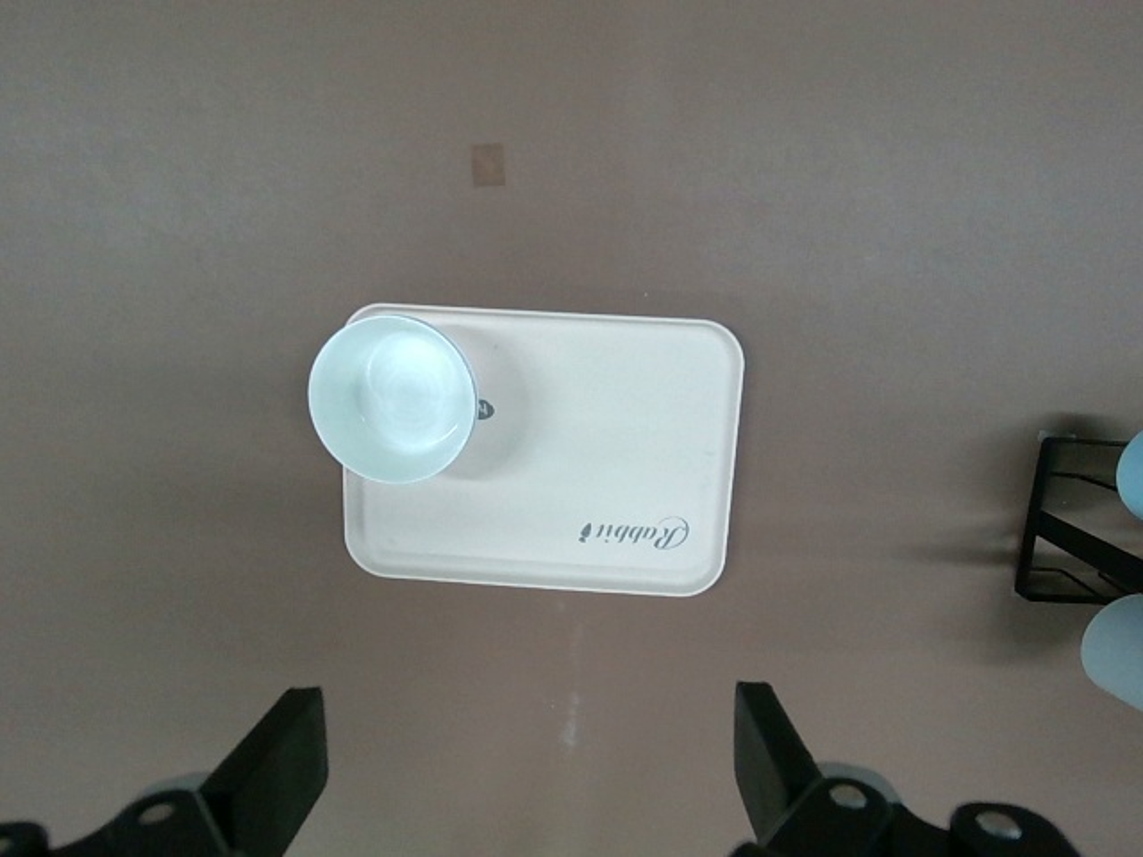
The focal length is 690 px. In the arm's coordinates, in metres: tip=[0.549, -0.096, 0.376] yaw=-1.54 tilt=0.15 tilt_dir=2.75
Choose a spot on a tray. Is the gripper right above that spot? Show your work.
Tray: pixel (608, 447)
Spot straight below the gripper: (593, 407)
Offset right in the picture ≈ 0.011 m
Offset up in the picture ≈ -0.031 m
Picture right, in the arm's axes = (cos(yaw), sin(yaw)) = (cos(-1.54), sin(-1.54)) = (0.031, -1.000)
Picture up, in the arm's axes = (-sin(yaw), cos(yaw)) = (1.000, 0.031)
Move = offset right * picture right + offset up * picture up = 0.011 * (0.031, -1.000) + (-0.031) * (1.000, 0.031) = (-0.031, -0.012) m
Target = tip + move = (0.549, -0.096) + (-0.031, -0.012) = (0.518, -0.108) m
Length of the move = sqrt((-0.031)^2 + (-0.012)^2) = 0.033 m
Lined up (within 0.02 m)? 0.033 >= 0.02, so no
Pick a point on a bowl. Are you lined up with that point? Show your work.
Bowl: pixel (393, 399)
Spot straight below the gripper: (593, 407)
Offset right in the picture ≈ -0.152 m
Offset up in the picture ≈ 0.011 m
Picture right, in the arm's axes = (cos(yaw), sin(yaw)) = (cos(-1.54), sin(-1.54)) = (0.031, -1.000)
Picture up, in the arm's axes = (-sin(yaw), cos(yaw)) = (1.000, 0.031)
Move = offset right * picture right + offset up * picture up = -0.152 * (0.031, -1.000) + 0.011 * (1.000, 0.031) = (0.006, 0.152) m
Target = tip + move = (0.549, -0.096) + (0.006, 0.152) = (0.555, 0.056) m
Length of the move = sqrt(0.006^2 + 0.152^2) = 0.152 m
Lined up (within 0.02 m)? 0.152 >= 0.02, so no
